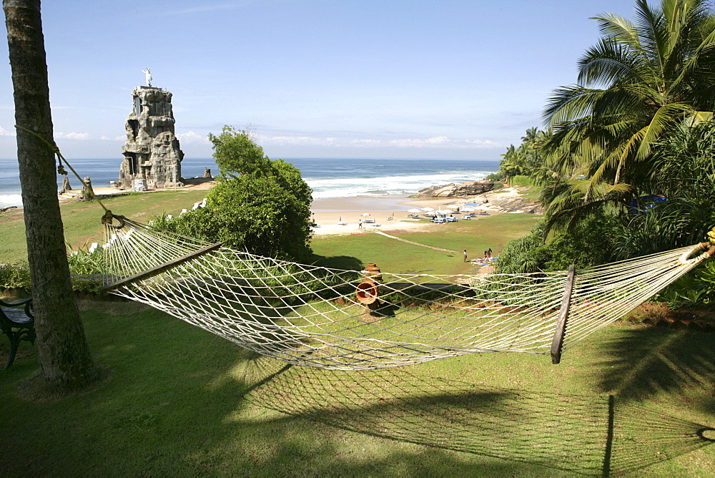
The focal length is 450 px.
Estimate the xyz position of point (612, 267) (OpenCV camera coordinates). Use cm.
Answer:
(148, 17, 260)

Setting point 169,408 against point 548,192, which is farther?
point 548,192

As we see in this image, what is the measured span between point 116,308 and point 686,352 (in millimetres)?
4999

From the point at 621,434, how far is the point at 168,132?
78.2 feet

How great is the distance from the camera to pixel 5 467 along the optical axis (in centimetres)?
216

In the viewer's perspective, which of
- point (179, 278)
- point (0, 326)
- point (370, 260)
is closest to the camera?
point (0, 326)

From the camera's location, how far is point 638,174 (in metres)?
4.66

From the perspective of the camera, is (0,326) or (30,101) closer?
(30,101)

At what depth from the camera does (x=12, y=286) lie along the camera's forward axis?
514 cm

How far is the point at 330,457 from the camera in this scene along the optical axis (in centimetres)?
223

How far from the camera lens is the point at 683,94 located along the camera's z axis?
4465 mm

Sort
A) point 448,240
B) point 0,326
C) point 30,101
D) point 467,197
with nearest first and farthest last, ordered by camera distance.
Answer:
point 30,101, point 0,326, point 448,240, point 467,197

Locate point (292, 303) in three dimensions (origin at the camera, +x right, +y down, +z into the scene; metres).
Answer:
(-0.70, 0.69, 4.80)

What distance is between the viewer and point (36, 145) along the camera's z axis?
2.62 meters

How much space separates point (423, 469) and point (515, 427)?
0.65 metres

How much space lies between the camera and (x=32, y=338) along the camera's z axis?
10.7ft

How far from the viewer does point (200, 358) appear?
3.40 metres

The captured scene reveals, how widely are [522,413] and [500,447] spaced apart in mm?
402

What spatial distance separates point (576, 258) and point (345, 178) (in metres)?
48.2

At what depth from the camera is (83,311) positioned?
4.49 metres

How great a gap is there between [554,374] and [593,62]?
339cm

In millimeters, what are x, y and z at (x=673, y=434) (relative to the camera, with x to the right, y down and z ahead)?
(1678, 1037, 2377)

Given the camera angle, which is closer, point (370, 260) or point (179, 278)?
point (179, 278)
